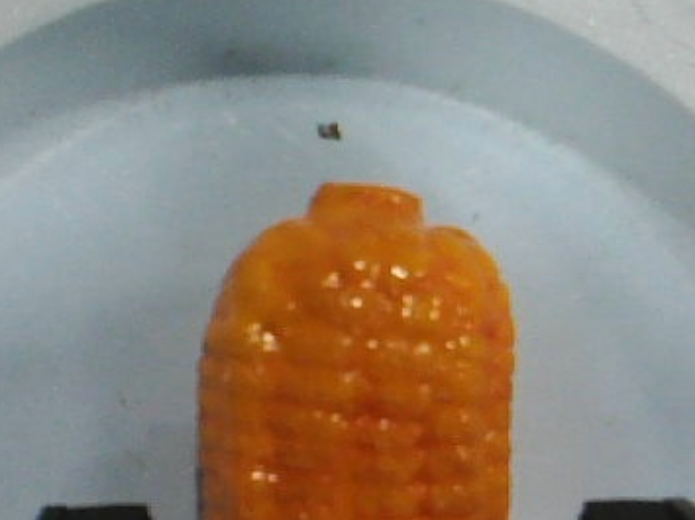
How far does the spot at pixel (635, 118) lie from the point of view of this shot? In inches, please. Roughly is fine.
7 inches
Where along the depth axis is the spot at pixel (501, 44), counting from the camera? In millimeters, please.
174 millimeters
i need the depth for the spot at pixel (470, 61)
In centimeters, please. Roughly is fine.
17 centimeters
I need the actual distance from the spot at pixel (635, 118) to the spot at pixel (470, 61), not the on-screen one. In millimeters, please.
31 millimeters
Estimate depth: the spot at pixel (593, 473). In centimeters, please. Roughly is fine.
16 centimeters
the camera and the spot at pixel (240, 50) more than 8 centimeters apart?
Yes
